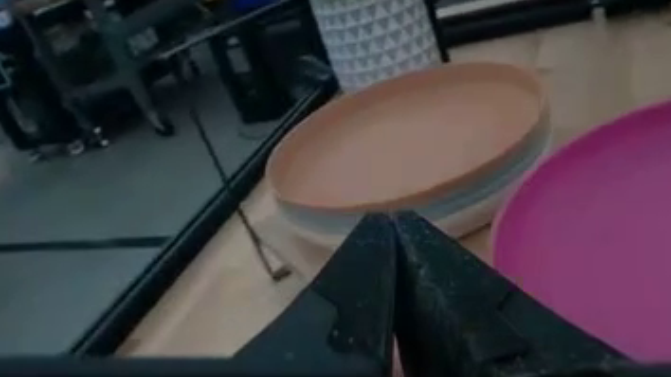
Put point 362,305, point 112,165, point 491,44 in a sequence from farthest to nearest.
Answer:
1. point 112,165
2. point 491,44
3. point 362,305

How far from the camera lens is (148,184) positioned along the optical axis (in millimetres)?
3035

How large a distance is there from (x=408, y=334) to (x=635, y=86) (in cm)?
50.2

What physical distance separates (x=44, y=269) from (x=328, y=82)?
7.479ft

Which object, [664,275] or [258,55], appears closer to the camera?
[664,275]

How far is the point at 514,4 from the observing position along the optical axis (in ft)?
2.503

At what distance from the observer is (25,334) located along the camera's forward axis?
2.218 metres

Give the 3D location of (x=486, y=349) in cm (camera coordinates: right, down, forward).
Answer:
(1.5, 1.6, 6.2)

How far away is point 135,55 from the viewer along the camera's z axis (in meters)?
3.550

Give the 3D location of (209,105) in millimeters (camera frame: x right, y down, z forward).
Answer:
(-782, -522, 3803)

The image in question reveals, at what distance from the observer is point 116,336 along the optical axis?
437 millimetres

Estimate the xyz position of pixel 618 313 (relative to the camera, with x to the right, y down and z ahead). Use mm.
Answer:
(99, 44, 217)

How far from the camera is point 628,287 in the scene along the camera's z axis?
22.7 cm

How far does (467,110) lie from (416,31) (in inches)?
10.06

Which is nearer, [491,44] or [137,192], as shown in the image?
[491,44]

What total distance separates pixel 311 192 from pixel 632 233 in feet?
0.637

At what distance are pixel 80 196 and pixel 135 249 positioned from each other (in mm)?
939

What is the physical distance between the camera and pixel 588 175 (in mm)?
272

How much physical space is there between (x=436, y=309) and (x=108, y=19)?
145.00 inches

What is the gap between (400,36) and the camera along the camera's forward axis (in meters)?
0.651

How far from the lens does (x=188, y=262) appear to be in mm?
508

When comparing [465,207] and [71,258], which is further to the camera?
[71,258]

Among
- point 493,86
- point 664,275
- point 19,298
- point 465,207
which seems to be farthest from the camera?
point 19,298
